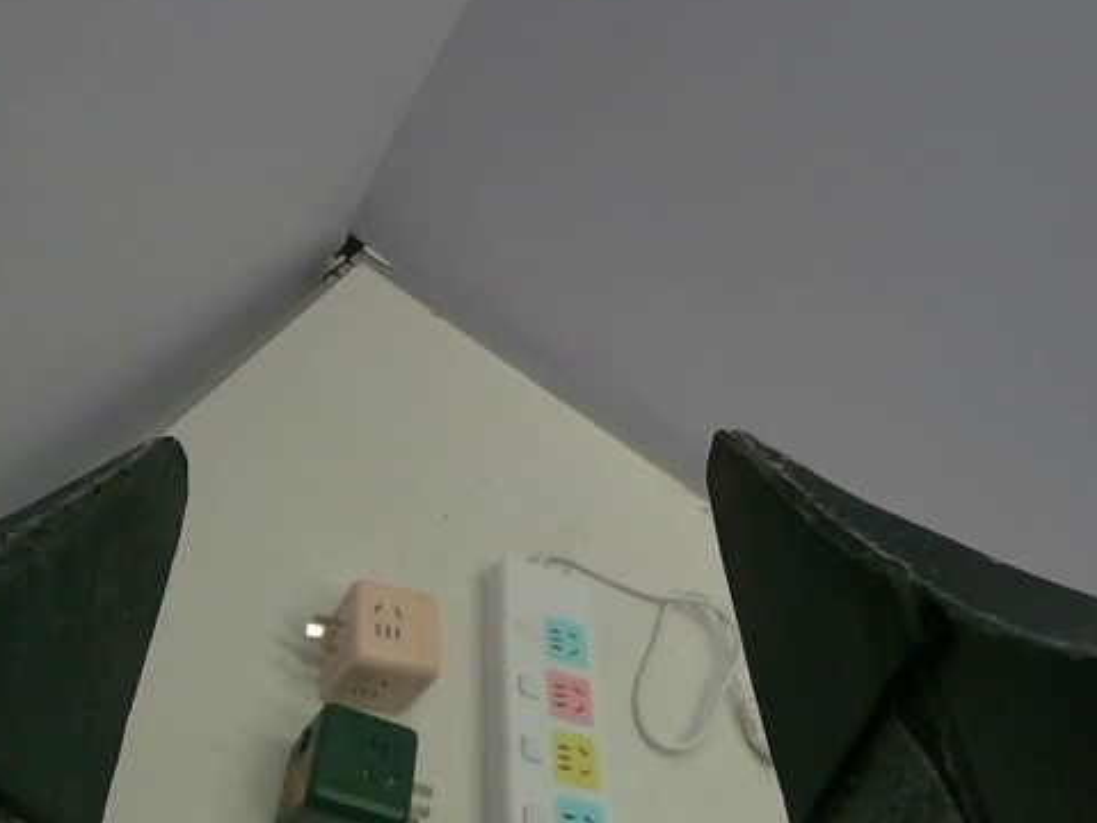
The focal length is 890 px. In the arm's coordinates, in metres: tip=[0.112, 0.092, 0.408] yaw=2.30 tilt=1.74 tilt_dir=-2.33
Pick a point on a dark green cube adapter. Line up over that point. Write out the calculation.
Dark green cube adapter: pixel (350, 769)
Going straight down, the gripper lands: below the image
Offset right in the image ≈ 0.109 m
Offset up in the image ≈ 0.116 m
Image right, in the arm's axes = (cos(yaw), sin(yaw)) = (cos(2.30), sin(2.30)) = (-0.666, 0.746)
Image up, in the arm's axes = (-sin(yaw), cos(yaw)) = (-0.746, -0.666)
Move = offset right × image right + offset up × image up = 0.109 × (-0.666, 0.746) + 0.116 × (-0.746, -0.666) = (-0.159, 0.004) m
New position = tip + move = (0.112, 0.092) + (-0.159, 0.004) = (-0.047, 0.096) m
Distance to move = √((-0.159)² + 0.004²) = 0.159 m
Lined up already (within 0.02 m)? 0.159 ≥ 0.02, so no
